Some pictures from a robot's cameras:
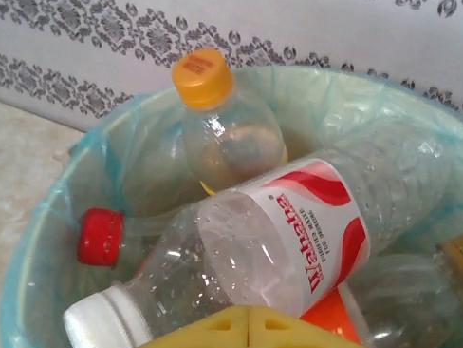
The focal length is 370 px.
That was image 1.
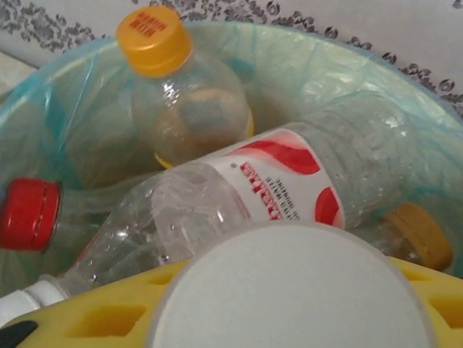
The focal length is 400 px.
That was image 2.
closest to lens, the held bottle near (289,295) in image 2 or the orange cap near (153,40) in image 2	the held bottle
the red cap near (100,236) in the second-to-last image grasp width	0.019 meters
